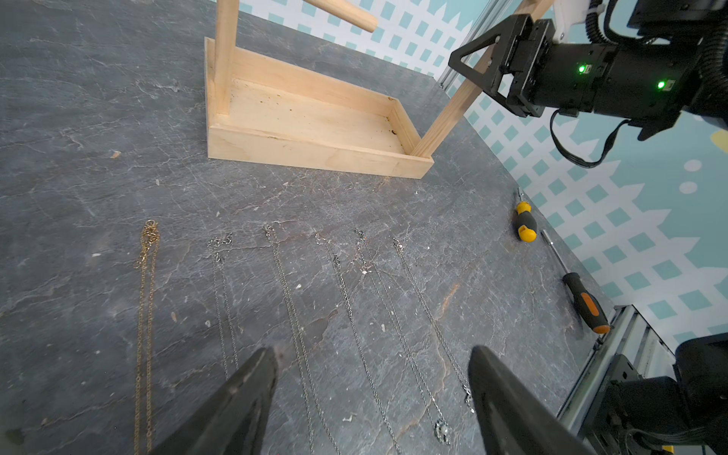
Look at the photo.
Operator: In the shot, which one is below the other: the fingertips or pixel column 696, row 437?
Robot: Pixel column 696, row 437
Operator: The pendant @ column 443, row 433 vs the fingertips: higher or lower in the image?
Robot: Lower
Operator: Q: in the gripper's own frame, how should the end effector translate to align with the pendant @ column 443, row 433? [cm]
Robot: Right by 6.5 cm, down by 16.3 cm
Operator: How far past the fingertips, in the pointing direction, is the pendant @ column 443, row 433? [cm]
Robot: 5.5 cm
